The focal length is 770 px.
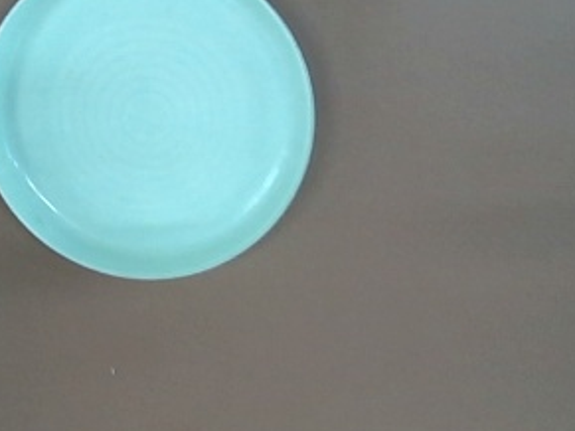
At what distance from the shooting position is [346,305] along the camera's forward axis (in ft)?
1.576

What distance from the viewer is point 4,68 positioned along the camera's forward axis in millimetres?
409

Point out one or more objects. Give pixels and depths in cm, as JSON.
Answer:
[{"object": "pale green plate", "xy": [145, 113], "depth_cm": 42.9}]

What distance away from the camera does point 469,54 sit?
0.439 metres

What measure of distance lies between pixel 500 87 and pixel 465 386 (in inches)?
7.57

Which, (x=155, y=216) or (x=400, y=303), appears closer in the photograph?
(x=155, y=216)

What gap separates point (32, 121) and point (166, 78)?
0.264 feet

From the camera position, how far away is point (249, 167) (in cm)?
44.4

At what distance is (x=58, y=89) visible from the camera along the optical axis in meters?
0.419

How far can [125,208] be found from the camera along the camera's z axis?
17.53 inches

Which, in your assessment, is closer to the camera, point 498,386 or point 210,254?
point 210,254

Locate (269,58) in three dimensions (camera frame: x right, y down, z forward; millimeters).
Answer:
(-11, -87, 425)

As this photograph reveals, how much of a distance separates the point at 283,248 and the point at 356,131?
0.082 m

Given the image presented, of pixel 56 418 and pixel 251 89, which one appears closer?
pixel 251 89

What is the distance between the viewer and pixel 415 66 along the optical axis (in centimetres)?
43.8

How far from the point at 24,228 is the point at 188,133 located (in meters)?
0.114

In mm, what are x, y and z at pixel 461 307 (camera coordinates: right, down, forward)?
(107, 57, 489)

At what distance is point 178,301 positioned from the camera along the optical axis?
468 mm
